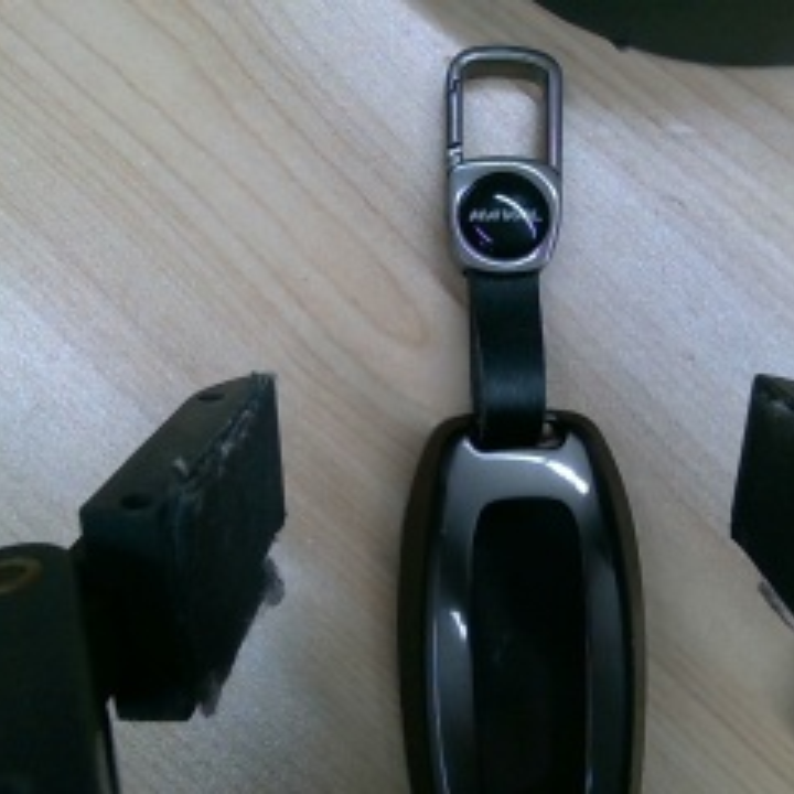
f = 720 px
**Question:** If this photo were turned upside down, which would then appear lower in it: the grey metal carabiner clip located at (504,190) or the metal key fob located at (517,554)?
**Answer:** the grey metal carabiner clip

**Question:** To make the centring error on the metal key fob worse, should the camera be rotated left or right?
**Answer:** left

